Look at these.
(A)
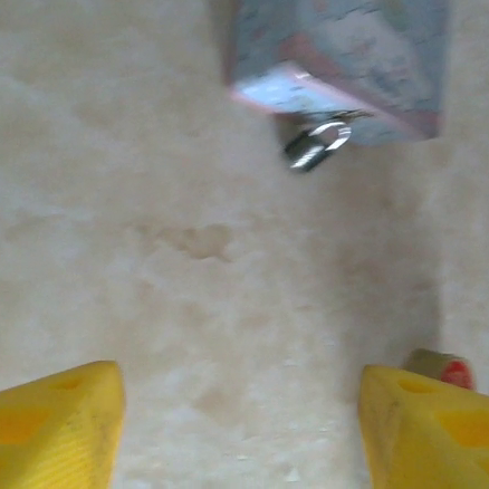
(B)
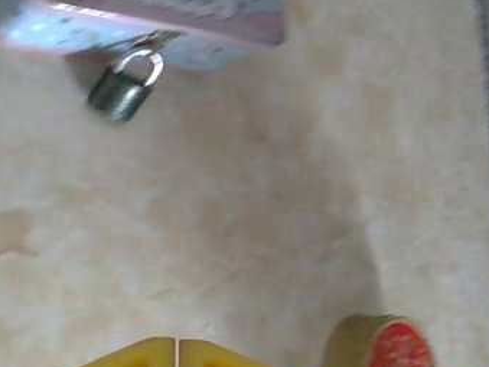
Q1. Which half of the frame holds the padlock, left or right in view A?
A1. Right

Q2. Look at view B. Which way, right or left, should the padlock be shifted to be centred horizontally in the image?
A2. Right

